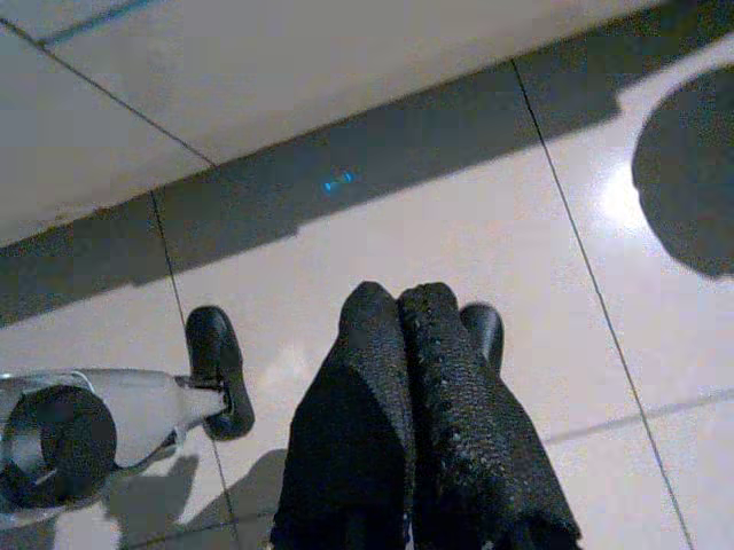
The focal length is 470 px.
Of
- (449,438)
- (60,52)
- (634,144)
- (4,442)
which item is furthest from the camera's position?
(634,144)

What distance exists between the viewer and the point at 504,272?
2.038 ft

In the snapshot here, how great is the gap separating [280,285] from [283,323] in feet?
0.175

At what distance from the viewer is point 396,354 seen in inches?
2.63

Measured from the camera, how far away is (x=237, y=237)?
671 millimetres

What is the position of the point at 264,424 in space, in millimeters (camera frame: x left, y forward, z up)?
(145, 641, -216)

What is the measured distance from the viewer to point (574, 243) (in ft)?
2.013

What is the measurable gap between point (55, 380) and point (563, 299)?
0.557 m

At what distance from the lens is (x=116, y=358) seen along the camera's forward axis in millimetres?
689

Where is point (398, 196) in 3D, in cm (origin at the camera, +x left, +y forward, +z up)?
(-4.1, 64.6, 10.1)

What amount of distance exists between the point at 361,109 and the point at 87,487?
48.2 cm

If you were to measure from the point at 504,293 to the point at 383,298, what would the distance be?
0.554 m

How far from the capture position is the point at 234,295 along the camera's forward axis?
666 millimetres

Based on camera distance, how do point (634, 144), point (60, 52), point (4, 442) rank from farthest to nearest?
point (634, 144), point (60, 52), point (4, 442)

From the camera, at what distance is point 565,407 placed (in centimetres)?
59.7

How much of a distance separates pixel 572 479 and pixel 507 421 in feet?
2.052

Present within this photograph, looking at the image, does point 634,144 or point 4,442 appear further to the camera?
point 634,144

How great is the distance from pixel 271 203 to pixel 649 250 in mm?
516

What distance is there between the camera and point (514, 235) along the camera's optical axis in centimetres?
62.4

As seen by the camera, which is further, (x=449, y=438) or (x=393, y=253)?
(x=393, y=253)

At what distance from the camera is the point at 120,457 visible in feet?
1.140

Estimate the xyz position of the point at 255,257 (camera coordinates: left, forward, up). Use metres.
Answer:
(0.163, 0.666, 0.017)

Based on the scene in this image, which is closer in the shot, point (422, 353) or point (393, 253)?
point (422, 353)
